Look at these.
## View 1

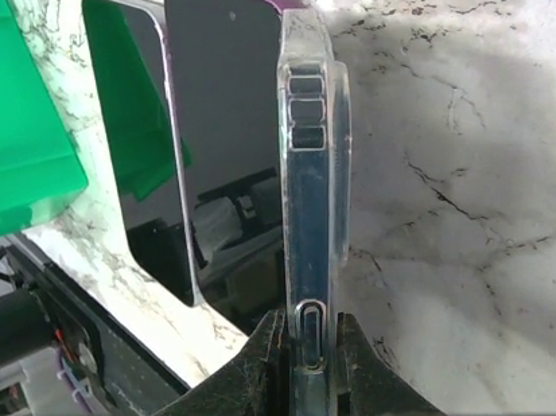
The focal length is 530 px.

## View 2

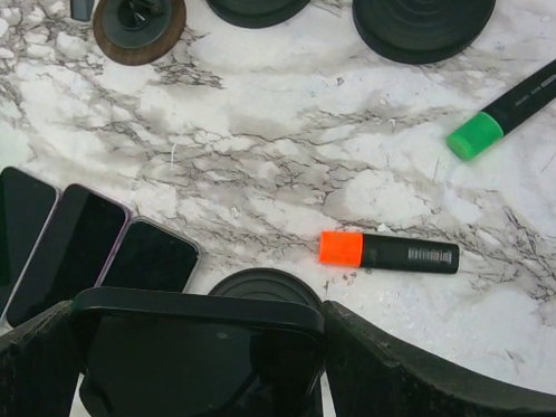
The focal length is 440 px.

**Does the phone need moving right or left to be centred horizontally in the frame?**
right

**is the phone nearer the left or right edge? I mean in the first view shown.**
left

